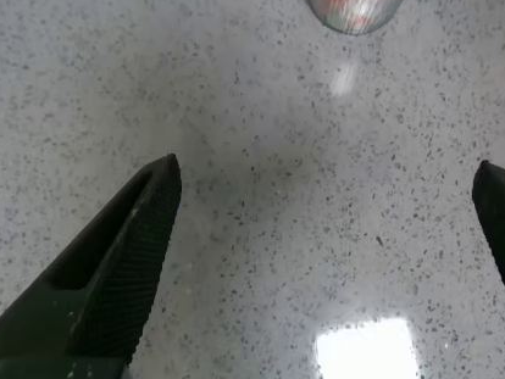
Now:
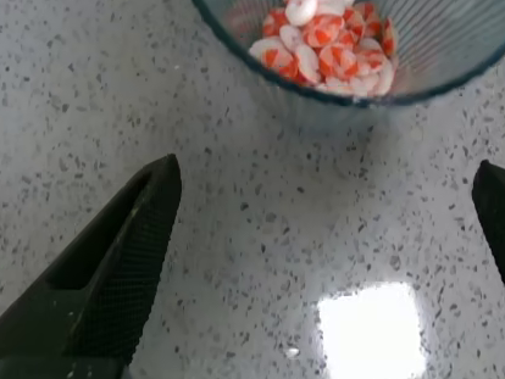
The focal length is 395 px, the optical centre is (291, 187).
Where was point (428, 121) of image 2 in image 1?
[420, 32]
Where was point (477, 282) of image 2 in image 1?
[454, 134]
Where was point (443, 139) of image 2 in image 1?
[430, 43]
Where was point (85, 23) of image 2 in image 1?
out of view
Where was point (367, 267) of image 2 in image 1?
[381, 120]
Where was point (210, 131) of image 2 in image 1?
[281, 31]
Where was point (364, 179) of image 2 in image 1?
[379, 65]
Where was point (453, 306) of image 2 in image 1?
[438, 149]
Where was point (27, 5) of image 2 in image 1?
out of view
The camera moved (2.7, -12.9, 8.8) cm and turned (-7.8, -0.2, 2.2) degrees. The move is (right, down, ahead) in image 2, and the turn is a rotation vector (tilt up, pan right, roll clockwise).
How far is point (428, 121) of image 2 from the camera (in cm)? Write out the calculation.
Match in image 1: (420, 32)
Lens distortion: small
Corrected for the turn = (420, 32) rotated by (7.8, 0.2, -2.2) degrees = (423, -40)
Parallax in y = -40 - 121 = -161 px
Pixels from centre = -40 - 187 = -227 px
Depth = (focal length * move down - pixels from centre * move ahead) / parallax = (395 * (-12.9) - (-227) * 8.8) / (-161) = (-5095.5 - (-1997.6)) / (-161) = -3097.9 / (-161) = 19.2 cm
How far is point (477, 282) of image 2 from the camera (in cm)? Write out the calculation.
Match in image 1: (454, 134)
Lens distortion: small
Corrected for the turn = (454, 134) rotated by (7.8, 0.2, -2.2) degrees = (457, 71)
Parallax in y = 71 - 282 = -211 px
Pixels from centre = 71 - 187 = -116 px
Depth = (focal length * move down - pixels from centre * move ahead) / parallax = (395 * (-12.9) - (-116) * 8.8) / (-211) = (-5095.5 - (-1020.8)) / (-211) = -4074.7 / (-211) = 19.3 cm
